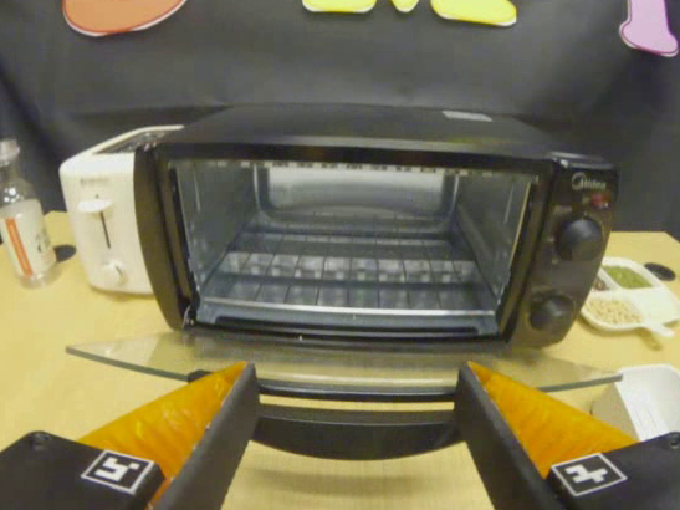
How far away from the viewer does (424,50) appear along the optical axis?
21.21 inches

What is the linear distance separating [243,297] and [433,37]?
1.721 ft

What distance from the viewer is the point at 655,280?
392 mm

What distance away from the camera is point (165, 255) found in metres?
0.282

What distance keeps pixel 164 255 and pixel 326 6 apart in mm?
506

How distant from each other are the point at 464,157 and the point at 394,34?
17.19 inches

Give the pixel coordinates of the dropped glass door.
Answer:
(340, 365)

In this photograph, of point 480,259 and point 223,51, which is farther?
point 223,51

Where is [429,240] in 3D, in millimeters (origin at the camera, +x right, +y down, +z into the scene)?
(105, -18, 465)

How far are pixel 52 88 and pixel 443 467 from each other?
2.686 feet

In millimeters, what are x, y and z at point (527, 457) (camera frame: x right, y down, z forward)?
(47, 62, 82)

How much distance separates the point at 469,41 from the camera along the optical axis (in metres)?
0.528

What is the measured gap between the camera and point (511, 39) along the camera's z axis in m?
0.519

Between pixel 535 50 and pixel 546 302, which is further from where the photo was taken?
pixel 535 50

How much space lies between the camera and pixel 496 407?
0.113 m

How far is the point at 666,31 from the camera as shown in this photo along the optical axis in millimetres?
437

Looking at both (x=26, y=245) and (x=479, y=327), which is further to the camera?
(x=26, y=245)

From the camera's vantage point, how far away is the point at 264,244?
0.419m

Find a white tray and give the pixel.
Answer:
(652, 401)
